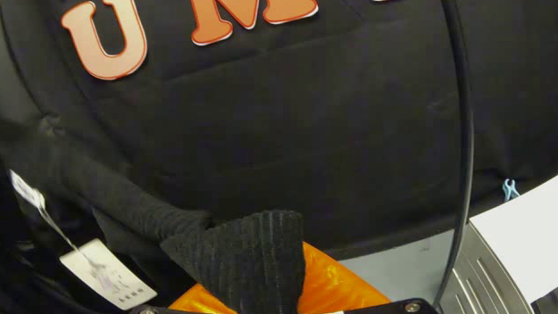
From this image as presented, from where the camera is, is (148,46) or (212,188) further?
(212,188)

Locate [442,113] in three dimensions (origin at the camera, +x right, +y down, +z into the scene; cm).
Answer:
(60.8, -15.4, 91.8)

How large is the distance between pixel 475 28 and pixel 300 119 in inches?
29.81

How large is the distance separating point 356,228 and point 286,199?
38.5 centimetres

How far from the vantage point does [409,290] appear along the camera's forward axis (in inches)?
37.83

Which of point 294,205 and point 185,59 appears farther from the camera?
point 294,205

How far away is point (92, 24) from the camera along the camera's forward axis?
68.7cm

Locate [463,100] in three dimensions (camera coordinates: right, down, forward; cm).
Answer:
(24.3, -7.1, 30.7)

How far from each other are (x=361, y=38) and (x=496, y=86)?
0.643 metres

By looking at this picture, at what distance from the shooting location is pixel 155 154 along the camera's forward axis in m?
0.973

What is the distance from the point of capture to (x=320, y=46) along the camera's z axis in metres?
0.773

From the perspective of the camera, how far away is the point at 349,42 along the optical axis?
76.8cm

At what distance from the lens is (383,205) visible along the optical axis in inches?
44.84

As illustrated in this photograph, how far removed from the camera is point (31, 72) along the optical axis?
724 mm

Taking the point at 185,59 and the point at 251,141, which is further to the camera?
the point at 251,141

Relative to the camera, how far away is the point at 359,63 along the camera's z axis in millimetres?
808

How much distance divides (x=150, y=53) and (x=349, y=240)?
1.194m

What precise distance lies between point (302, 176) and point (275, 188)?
11.6 centimetres

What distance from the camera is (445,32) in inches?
29.85

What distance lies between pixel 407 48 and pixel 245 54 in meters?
0.526

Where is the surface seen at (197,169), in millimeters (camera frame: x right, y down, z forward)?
(-294, 61, 1009)
